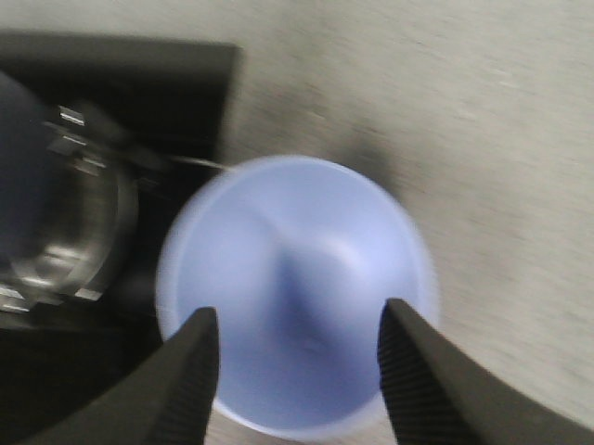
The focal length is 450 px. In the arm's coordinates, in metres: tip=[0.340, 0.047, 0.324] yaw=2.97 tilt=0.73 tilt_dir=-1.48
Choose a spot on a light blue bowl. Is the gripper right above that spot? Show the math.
Light blue bowl: at (291, 243)
Going straight down, the gripper lands at: (367, 357)
Error right in the image ≈ -0.047 m
Error up in the image ≈ 0.076 m
Image right, in the arm's axes = (cos(yaw), sin(yaw)) = (cos(2.97), sin(2.97)) = (-0.985, 0.171)
Image up, in the arm's axes = (-sin(yaw), cos(yaw)) = (-0.171, -0.985)
Move = error right × image right + error up × image up = -0.047 × (-0.985, 0.171) + 0.076 × (-0.171, -0.985) = (0.033, -0.083) m
Target = tip + move = (0.340, 0.047) + (0.033, -0.083) = (0.373, -0.036) m
Distance to move = √(0.033² + (-0.083)²) = 0.089 m
Lined up (within 0.02 m)? 0.089 ≥ 0.02, so no
